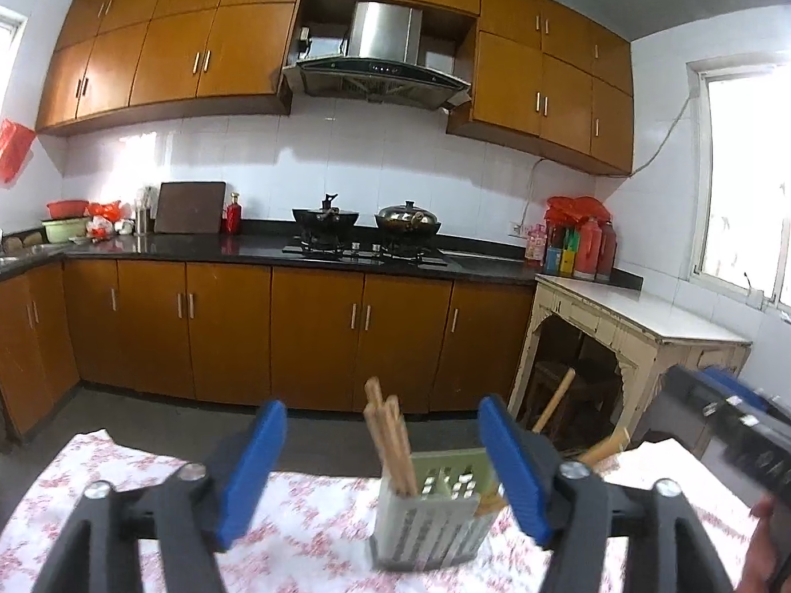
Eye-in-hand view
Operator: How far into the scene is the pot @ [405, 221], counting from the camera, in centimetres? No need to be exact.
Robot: Approx. 156 centimetres.
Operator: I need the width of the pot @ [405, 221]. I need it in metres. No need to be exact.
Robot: Approx. 0.16 metres.
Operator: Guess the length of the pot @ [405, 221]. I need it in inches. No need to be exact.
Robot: Approx. 11 inches.
